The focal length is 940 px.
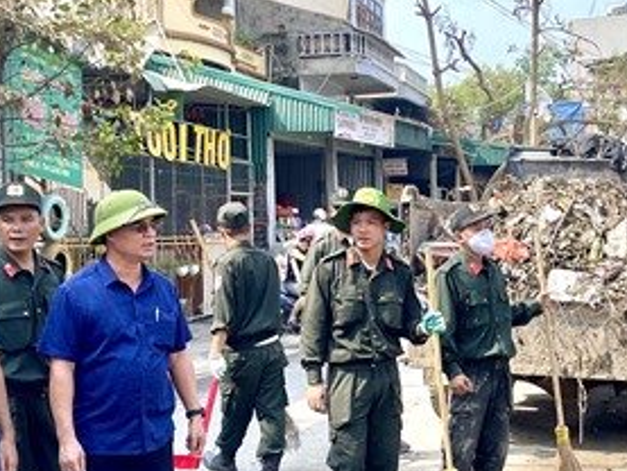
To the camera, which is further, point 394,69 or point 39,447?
point 394,69

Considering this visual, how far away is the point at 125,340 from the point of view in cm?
388

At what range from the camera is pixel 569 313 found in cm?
665

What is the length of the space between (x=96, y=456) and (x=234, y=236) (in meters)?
2.82

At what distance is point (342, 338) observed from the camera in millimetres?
4737

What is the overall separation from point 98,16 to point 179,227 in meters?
6.03

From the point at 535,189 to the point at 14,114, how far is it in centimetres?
635

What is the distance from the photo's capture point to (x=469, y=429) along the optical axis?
197 inches

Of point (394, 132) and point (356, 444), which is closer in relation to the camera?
point (356, 444)

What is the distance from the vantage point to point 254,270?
6.23 m

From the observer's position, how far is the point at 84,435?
3.83 m

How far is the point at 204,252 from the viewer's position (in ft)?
46.9

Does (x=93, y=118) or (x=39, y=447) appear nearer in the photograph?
(x=39, y=447)

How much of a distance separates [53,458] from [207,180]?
42.1 feet

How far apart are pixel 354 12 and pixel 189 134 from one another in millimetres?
11761

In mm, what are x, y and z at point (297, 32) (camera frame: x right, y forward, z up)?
(-366, 23766, 5084)

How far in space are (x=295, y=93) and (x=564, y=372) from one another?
12.1 m

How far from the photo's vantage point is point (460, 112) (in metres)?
35.2

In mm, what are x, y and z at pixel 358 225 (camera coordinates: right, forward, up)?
(233, 4762, 52)

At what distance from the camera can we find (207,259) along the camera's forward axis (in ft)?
47.4

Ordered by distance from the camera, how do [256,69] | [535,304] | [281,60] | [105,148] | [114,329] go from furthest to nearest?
1. [281,60]
2. [256,69]
3. [105,148]
4. [535,304]
5. [114,329]

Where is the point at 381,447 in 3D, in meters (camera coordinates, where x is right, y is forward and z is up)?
(0.34, 4.68, -1.04)

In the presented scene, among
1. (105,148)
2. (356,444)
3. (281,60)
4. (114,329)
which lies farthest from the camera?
(281,60)
